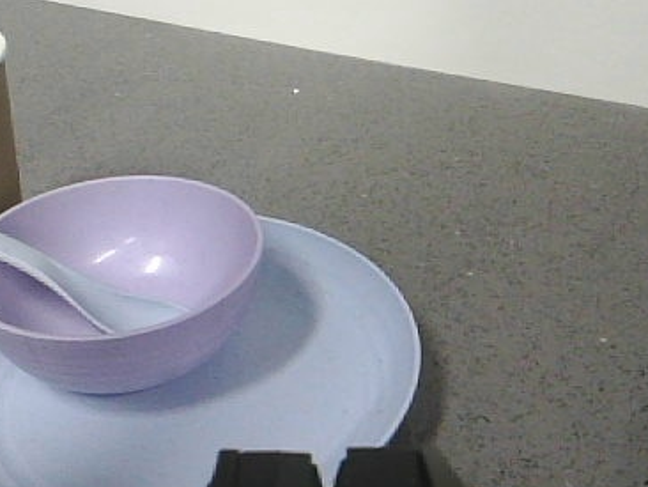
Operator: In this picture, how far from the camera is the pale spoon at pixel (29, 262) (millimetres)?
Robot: ~389 mm
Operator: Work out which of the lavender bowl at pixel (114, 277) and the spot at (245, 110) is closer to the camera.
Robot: the lavender bowl at pixel (114, 277)
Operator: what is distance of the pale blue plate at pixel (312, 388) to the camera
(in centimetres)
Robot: ~39.2 cm
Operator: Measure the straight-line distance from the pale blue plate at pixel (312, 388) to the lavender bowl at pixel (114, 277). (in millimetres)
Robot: ~122 mm
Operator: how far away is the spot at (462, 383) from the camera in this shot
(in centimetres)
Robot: ~40.3 cm
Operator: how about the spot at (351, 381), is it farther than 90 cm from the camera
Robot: no
